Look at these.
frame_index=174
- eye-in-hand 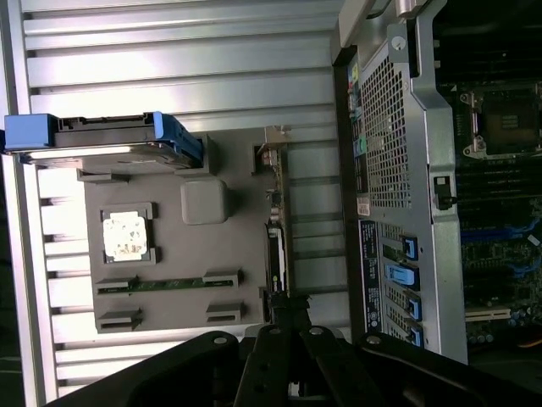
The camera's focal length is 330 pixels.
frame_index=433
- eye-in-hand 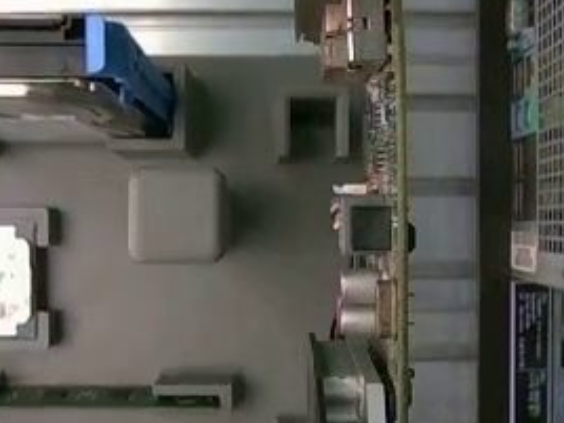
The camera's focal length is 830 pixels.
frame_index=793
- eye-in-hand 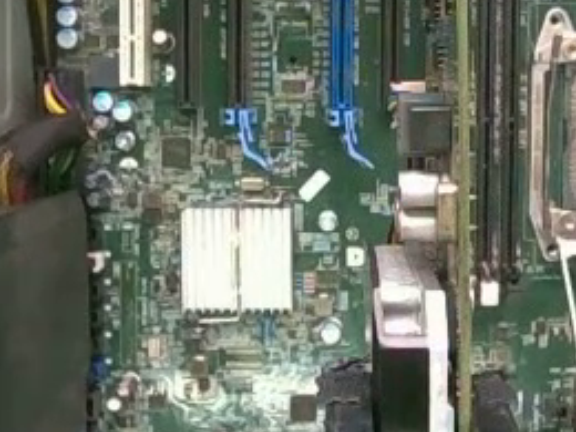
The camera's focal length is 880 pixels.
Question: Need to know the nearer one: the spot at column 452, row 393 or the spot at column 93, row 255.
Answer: The spot at column 452, row 393 sits closer.

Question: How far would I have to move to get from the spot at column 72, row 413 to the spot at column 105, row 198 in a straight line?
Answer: That's roughly 0.085m.

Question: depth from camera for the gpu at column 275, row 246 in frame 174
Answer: 0.282m from the camera.

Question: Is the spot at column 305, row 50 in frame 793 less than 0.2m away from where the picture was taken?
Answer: no

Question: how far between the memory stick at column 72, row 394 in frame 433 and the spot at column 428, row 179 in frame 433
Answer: Around 0.193m.

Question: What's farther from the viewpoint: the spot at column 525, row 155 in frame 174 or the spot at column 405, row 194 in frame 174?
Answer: The spot at column 525, row 155 in frame 174 is more distant.

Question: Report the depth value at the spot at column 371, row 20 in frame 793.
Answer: Maybe 0.345m.

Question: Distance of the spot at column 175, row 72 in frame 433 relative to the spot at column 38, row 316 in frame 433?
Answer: I'd say 0.127m.

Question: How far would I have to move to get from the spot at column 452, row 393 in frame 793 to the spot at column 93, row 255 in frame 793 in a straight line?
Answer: Somewhere around 0.249m.

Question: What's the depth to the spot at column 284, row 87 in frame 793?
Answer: Roughly 0.351m.

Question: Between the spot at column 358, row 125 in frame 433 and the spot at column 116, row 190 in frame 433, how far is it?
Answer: Around 0.118m.

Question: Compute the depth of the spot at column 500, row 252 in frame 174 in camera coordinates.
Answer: The depth is 0.349m.

